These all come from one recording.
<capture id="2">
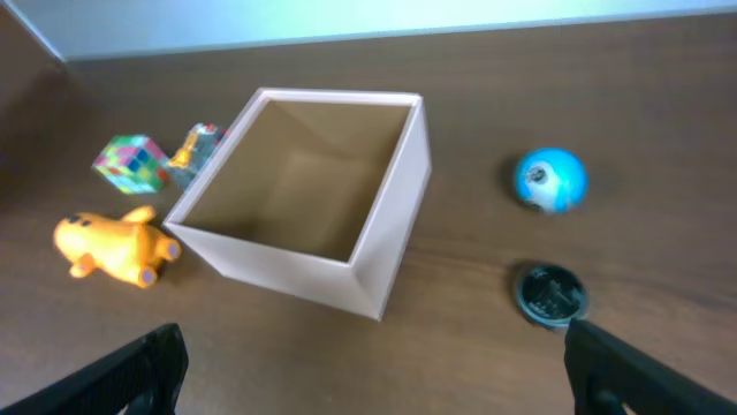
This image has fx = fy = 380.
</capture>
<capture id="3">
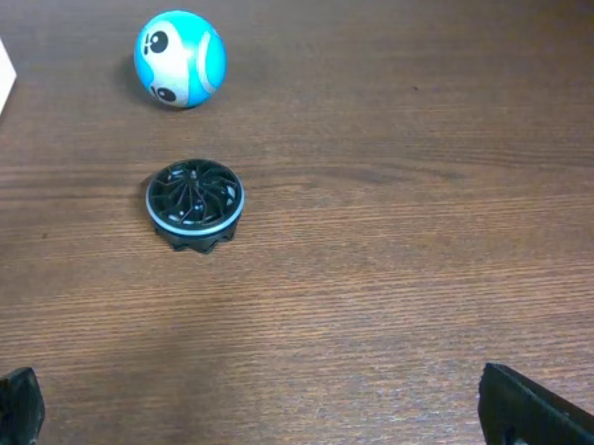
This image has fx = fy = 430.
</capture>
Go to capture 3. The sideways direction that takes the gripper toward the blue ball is left.
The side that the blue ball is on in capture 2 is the right.
